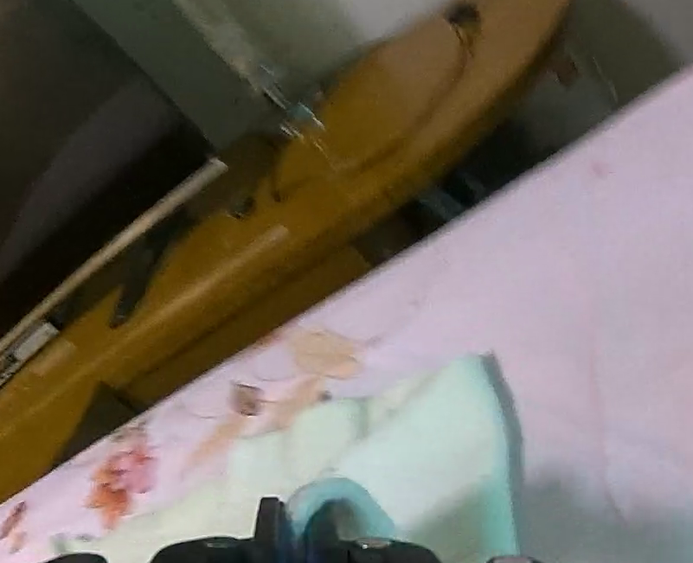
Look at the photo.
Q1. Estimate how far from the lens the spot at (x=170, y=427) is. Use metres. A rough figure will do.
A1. 0.36 m

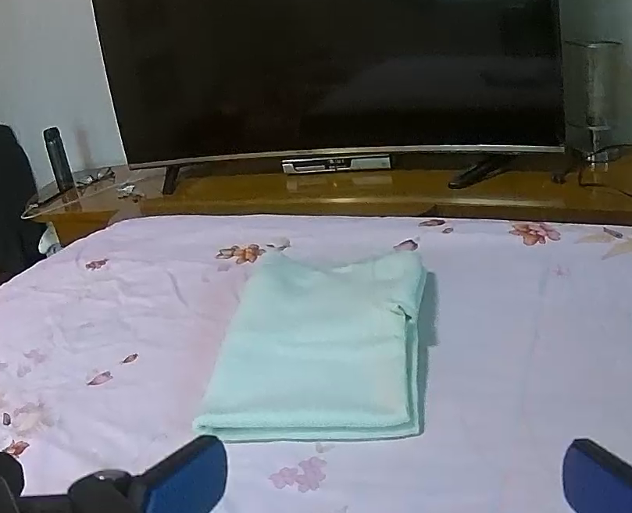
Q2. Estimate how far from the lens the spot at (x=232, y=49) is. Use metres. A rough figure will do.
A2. 1.29 m

